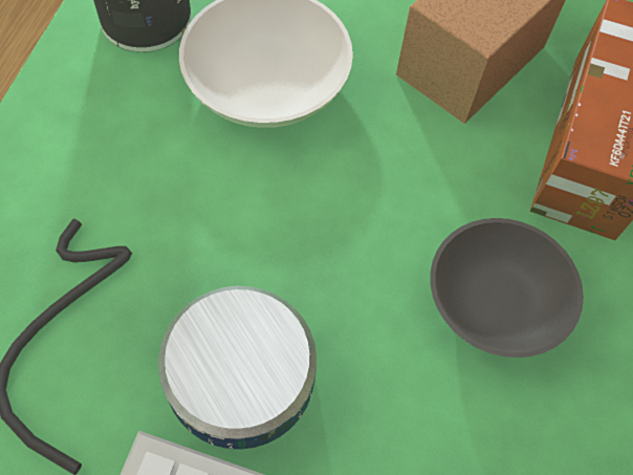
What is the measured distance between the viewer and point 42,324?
0.437m

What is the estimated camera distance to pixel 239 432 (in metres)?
0.386

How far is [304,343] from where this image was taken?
408 mm

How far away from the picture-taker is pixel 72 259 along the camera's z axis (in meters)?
0.457

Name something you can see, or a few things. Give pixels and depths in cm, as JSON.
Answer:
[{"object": "box", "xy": [615, 120], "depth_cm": 45.0}, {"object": "bowl", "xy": [265, 57], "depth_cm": 53.7}]

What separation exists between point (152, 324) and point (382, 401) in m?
0.141

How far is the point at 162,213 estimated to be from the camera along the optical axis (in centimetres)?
48.0

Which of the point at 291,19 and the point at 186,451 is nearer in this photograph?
the point at 186,451

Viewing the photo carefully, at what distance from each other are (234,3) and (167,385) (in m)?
0.278

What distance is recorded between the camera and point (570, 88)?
1.693 feet

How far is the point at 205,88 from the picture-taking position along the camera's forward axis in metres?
0.512

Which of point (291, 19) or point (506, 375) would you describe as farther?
point (291, 19)

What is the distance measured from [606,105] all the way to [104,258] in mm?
314

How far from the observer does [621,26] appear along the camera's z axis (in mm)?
484

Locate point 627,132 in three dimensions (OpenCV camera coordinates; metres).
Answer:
(0.179, -0.060, 0.446)

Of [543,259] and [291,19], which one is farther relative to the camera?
[291,19]

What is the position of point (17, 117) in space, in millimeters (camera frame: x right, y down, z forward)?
(-204, -82, 510)

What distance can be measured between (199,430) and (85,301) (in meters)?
0.117
